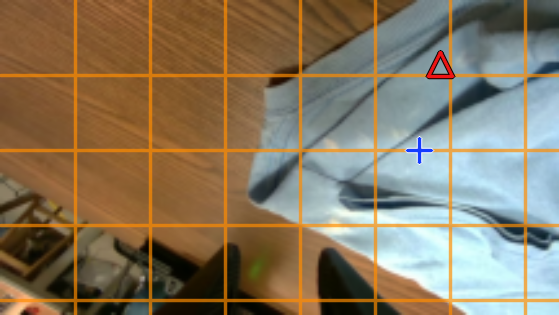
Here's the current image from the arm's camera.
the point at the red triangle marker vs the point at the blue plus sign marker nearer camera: The point at the red triangle marker.
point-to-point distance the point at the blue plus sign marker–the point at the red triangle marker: 2.0 inches.
